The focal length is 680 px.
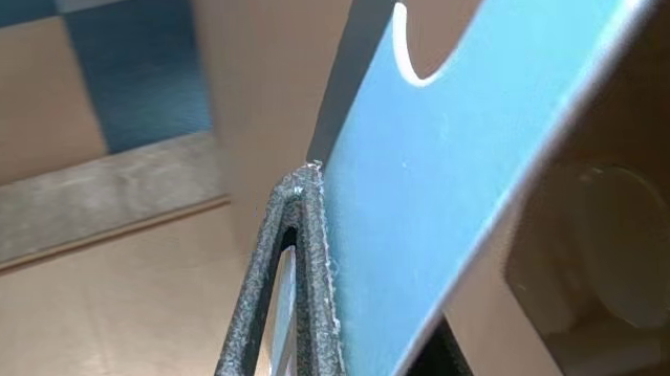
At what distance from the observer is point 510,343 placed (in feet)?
0.763

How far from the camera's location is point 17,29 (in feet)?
6.258

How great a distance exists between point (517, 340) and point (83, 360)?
42.33 inches

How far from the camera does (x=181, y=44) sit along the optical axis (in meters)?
1.864

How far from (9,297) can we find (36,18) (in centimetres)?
104.5

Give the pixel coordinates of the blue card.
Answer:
(478, 111)

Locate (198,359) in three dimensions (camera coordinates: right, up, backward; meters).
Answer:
(-0.240, -0.300, -1.156)

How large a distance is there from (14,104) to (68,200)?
427 mm

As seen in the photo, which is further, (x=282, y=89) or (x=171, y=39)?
(x=171, y=39)

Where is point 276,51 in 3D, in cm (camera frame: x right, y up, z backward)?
(-4.9, 10.9, -54.9)

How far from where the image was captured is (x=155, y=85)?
173.0 cm

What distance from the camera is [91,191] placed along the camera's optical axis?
142.2 centimetres

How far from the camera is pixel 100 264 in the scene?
4.245 feet

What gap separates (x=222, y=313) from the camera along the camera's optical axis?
4.015 ft

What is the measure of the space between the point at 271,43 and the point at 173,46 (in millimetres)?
1383

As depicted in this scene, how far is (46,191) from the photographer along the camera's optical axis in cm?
141.8
